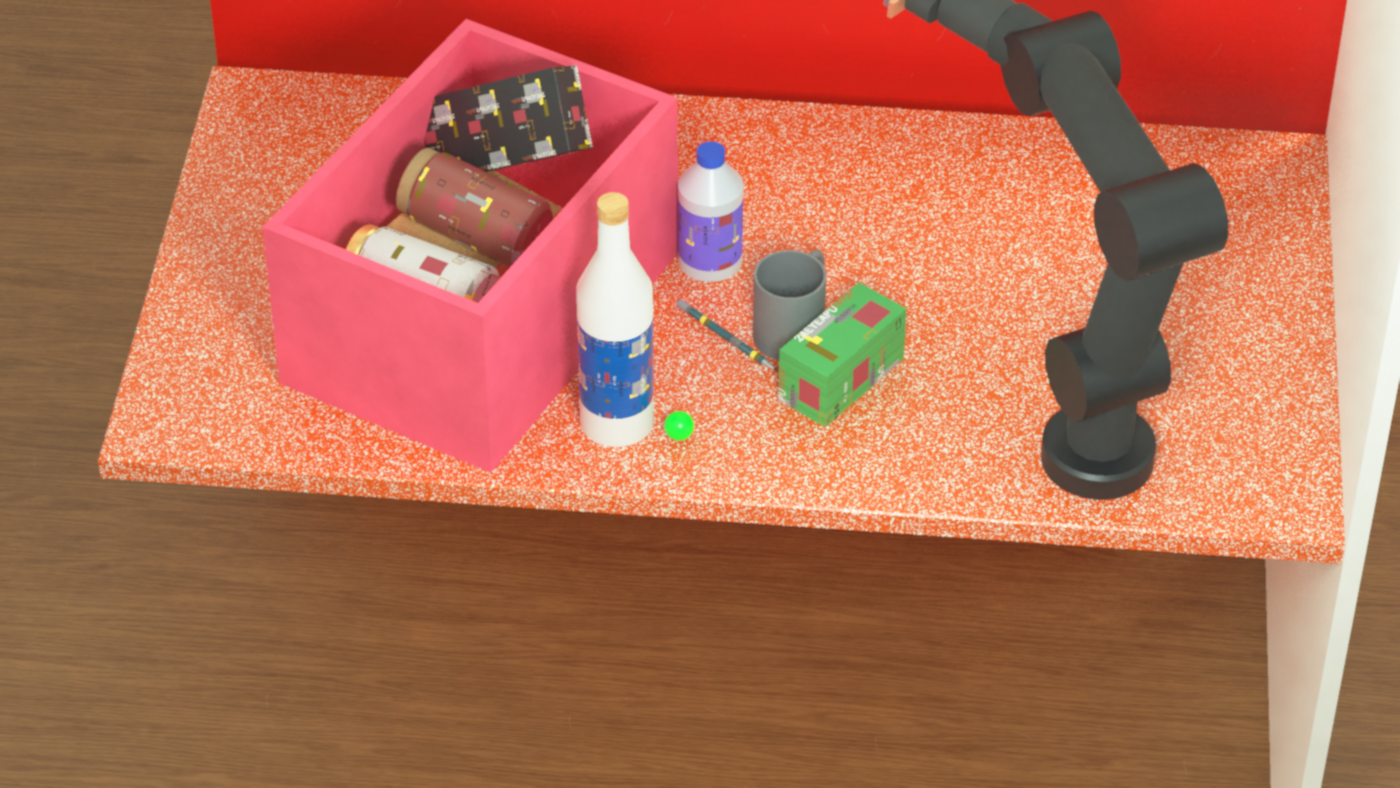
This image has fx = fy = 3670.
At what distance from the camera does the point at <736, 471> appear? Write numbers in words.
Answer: three hundred seventy-four centimetres
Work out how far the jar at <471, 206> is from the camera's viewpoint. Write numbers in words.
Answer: three hundred seventy-seven centimetres
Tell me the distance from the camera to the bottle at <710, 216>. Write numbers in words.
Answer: three hundred eighty-seven centimetres
